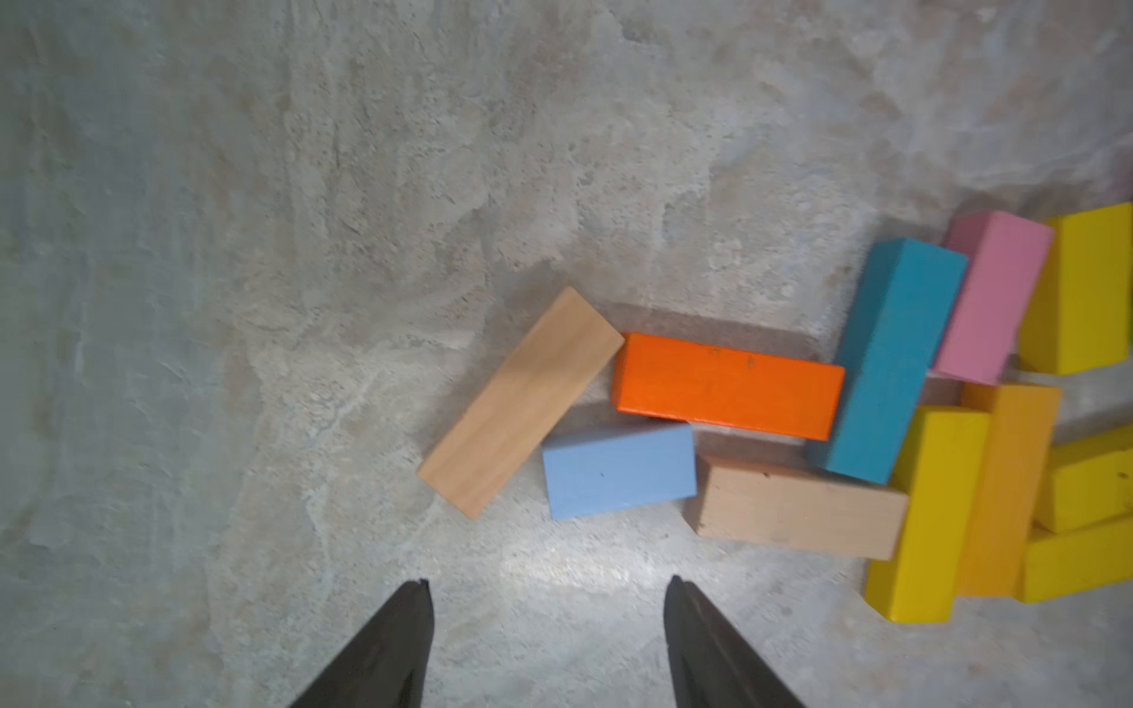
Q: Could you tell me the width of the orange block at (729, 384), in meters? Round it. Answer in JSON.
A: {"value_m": 0.03}
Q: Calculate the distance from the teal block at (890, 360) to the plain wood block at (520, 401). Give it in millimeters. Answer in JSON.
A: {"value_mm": 146}
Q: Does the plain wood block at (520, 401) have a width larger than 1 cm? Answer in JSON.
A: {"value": true}
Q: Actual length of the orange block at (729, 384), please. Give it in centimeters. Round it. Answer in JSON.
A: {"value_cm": 9}
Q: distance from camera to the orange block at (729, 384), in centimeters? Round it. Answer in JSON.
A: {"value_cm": 15}
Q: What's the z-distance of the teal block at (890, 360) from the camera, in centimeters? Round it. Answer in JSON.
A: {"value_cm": 16}
